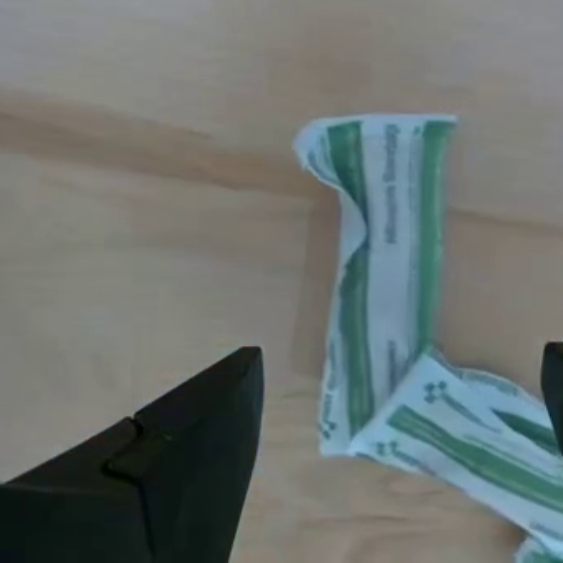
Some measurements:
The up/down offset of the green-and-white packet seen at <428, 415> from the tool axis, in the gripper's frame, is 24 mm down.
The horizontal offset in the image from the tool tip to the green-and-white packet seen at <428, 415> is 9 mm right.
